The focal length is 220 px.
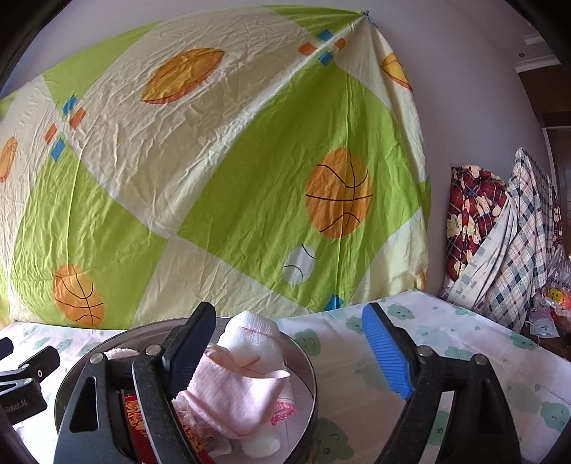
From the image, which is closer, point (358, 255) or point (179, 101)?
point (179, 101)

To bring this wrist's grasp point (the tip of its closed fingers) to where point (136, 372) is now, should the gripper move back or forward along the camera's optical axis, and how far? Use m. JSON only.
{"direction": "back", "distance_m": 0.077}

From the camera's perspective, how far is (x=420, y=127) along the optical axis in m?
0.363

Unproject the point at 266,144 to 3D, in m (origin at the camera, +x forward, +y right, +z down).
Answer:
(0.335, -0.036, -0.169)

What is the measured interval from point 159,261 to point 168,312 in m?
0.103

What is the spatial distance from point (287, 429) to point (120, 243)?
35.6cm

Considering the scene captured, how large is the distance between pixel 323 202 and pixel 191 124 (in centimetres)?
26.3

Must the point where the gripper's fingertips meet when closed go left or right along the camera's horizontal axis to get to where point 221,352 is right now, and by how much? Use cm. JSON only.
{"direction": "left", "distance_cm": 5.2}

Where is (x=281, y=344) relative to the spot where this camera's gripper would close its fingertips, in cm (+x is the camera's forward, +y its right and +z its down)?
(7.7, -0.8, 6.4)

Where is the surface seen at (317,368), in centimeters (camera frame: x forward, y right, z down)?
(25.0, 3.8, 15.8)

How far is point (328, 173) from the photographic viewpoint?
37.0 cm

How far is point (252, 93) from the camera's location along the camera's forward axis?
307 mm

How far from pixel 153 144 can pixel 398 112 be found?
484 millimetres

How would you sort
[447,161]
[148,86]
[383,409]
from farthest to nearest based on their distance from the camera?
[447,161] → [148,86] → [383,409]

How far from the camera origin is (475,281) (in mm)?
387

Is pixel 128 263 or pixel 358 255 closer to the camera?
pixel 128 263

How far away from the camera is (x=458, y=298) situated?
0.422 m

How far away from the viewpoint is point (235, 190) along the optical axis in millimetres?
340

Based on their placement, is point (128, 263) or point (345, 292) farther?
point (345, 292)

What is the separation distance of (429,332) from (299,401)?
0.777 feet

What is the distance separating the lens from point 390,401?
17.2 centimetres

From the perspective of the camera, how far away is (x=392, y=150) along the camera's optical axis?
373 millimetres

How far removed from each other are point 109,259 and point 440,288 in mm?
780

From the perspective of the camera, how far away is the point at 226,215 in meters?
0.347

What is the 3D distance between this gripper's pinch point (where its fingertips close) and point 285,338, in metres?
0.108

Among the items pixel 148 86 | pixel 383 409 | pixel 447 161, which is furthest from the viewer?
pixel 447 161

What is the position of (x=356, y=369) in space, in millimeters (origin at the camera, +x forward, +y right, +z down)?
(236, 86, 156)
